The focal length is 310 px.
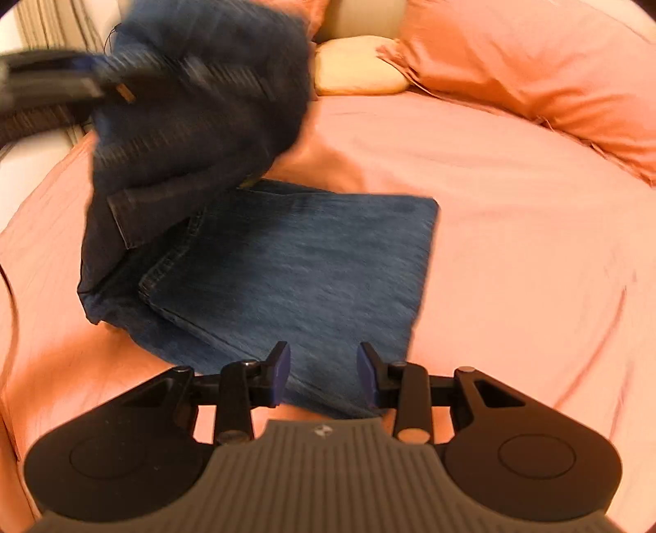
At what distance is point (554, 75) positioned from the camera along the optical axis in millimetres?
334

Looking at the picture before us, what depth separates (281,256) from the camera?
1.000ft

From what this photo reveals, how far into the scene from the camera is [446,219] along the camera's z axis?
0.321 m

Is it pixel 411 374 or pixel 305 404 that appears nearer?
pixel 411 374

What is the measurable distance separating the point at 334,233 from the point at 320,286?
0.202ft

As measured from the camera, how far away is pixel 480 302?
265 millimetres

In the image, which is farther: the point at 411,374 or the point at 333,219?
the point at 333,219

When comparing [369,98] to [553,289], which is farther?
[369,98]

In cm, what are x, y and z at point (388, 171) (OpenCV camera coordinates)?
(7.3, -13.8, 37.7)

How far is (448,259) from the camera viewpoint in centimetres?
29.4

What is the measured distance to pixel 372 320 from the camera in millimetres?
261

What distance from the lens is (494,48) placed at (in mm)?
366

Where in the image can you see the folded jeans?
(295,267)

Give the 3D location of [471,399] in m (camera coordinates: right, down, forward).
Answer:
(0.036, 0.032, 0.069)

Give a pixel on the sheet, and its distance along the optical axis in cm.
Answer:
(513, 246), 29.0 cm

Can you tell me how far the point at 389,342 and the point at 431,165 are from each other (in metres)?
0.254

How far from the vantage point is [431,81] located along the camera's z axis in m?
0.471

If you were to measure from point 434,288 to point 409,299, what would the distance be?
0.033 meters
